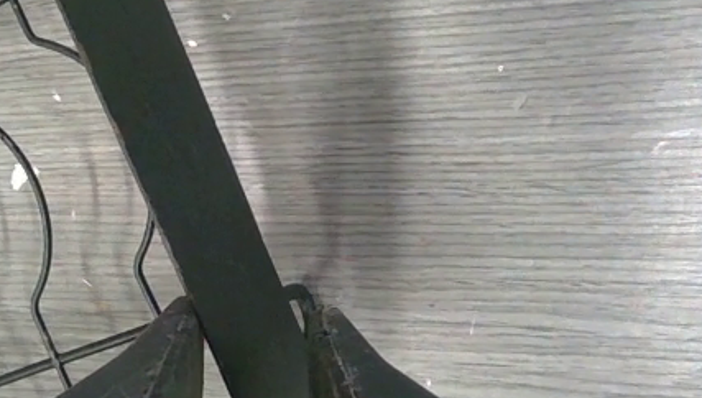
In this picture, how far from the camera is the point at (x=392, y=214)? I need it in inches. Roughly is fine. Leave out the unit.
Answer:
7
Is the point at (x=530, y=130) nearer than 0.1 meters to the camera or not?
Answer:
No.
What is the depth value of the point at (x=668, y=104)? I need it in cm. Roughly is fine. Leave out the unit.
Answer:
17
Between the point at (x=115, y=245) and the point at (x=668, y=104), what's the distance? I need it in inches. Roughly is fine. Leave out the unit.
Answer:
6
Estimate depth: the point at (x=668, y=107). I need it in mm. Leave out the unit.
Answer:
172
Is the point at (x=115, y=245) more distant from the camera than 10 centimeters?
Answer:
Yes.
